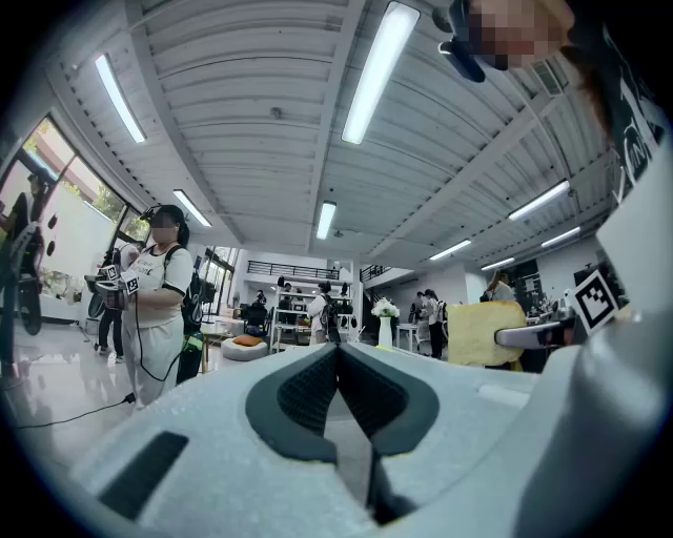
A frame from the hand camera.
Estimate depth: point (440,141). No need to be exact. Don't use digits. One hundred forty centimetres
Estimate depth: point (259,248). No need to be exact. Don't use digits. Four hundred thirty-five centimetres
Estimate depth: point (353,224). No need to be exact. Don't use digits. Three hundred thirty-eight centimetres
